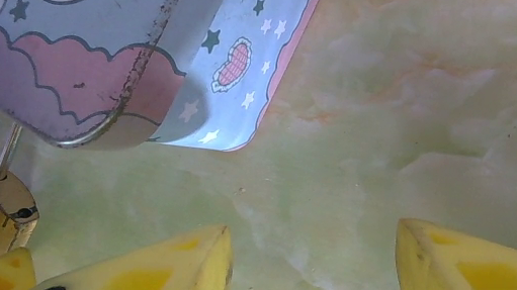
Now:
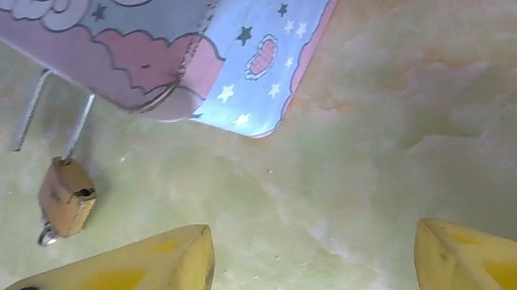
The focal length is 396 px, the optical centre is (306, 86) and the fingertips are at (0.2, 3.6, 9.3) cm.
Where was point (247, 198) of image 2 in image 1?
[217, 220]
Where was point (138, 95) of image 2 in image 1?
[69, 124]
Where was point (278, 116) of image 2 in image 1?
[253, 127]
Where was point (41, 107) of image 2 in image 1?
out of view
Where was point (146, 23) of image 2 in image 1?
[80, 28]
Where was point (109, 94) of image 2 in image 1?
[32, 121]
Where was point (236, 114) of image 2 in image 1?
[202, 133]
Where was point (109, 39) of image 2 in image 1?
[32, 47]
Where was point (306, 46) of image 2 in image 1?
[285, 47]
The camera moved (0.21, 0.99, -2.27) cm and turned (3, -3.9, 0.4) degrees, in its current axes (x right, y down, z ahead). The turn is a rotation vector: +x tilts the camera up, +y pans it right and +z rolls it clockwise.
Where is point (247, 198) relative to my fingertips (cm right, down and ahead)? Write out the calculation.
Match in image 1: (217, 220)
Lens distortion: small
With the camera's turn undone = (217, 220) rotated by (-3, 3.9, -0.4) degrees = (245, 242)
Parallax in y = 242 - 198 = 44 px
Pixels from centre = 242 - 86 = 156 px
Depth = (focal length × move down - pixels from centre × move ahead) / parallax = (396 × 0.99 - 156 × (-2.27)) / 44 = (392.04 - (-354.12)) / 44 = 746.16 / 44 = 17.0 cm
Right of the camera = (x - centre x) × depth / focal length = (247 - 306) × 17.0 / 396 = -2.5 cm
Down from the camera = (y - centre y) × depth / focal length = (198 - 86) × 17.0 / 396 = 4.8 cm
From the fingertips = (right, down, depth) - fingertips = (-2.5, 4.8, 17.0) - (0.2, 3.6, 9.3) = (-2.7, 1.2, 7.7) cm
Between the fingers? no
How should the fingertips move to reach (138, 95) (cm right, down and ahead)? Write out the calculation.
Match in image 1: (69, 124)
Lens distortion: small
With the camera's turn undone = (69, 124) rotated by (-3, 3.9, -0.4) degrees = (103, 145)
Parallax in y = 145 - 95 = 50 px
Pixels from centre = 145 - 86 = 59 px
Depth = (focal length × move down - pixels from centre × move ahead) / parallax = (396 × 0.99 - 59 × (-2.27)) / 50 = (392.04 - (-133.93)) / 50 = 525.97 / 50 = 10.5 cm
Right of the camera = (x - centre x) × depth / focal length = (138 - 306) × 10.5 / 396 = -4.5 cm
Down from the camera = (y - centre y) × depth / focal length = (95 - 86) × 10.5 / 396 = 0.2 cm
From the fingertips = (right, down, depth) - fingertips = (-4.5, 0.2, 10.5) - (0.2, 3.6, 9.3) = (-4.7, -3.4, 1.2) cm
Between the fingers? no
